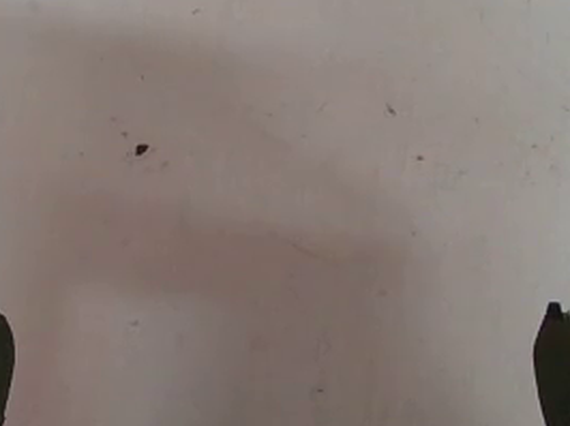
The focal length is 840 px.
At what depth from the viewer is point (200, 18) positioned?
0.705 ft

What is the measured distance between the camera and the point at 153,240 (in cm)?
19.5

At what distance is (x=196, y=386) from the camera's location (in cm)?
18.5

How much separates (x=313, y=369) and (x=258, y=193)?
43 mm

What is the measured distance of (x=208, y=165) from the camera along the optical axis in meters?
0.202

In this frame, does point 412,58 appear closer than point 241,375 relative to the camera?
No

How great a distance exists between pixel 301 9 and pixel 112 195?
0.068 m

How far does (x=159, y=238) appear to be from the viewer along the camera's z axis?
19.5 cm

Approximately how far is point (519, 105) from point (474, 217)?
0.106ft

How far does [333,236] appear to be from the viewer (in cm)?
19.7

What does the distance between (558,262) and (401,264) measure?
0.037 metres

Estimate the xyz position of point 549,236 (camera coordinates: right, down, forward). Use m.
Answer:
(0.063, 0.006, 0.199)

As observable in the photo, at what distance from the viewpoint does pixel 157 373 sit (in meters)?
0.185

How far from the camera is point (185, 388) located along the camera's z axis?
0.185 meters

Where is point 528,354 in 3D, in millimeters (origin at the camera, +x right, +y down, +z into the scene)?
(55, 32, 190)

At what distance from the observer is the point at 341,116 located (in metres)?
0.207

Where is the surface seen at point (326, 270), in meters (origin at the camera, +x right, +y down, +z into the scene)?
(0.010, 0.013, 0.194)

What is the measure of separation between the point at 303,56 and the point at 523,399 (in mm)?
98

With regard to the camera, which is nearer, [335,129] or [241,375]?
[241,375]

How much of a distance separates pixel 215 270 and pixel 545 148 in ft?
0.282
